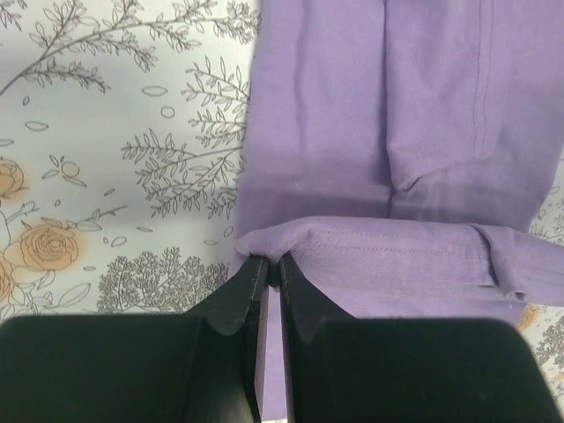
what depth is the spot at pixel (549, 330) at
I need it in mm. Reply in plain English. The distance between the camera and the spot at pixel (549, 330) comes out to 323 mm.
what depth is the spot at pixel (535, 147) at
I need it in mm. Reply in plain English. The distance between the camera and the spot at pixel (535, 147) comes out to 214 mm.
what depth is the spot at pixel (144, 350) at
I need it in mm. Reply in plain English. The distance between the camera and the spot at pixel (144, 350) comes out to 33 mm.
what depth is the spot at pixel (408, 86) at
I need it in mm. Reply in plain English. The distance between the camera and the spot at pixel (408, 86) comes out to 182 mm.
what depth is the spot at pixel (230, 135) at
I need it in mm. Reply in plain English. The distance between the camera and the spot at pixel (230, 135) comes out to 182 mm.
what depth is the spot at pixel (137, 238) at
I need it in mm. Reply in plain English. The distance between the camera and the spot at pixel (137, 238) comes out to 188 mm.
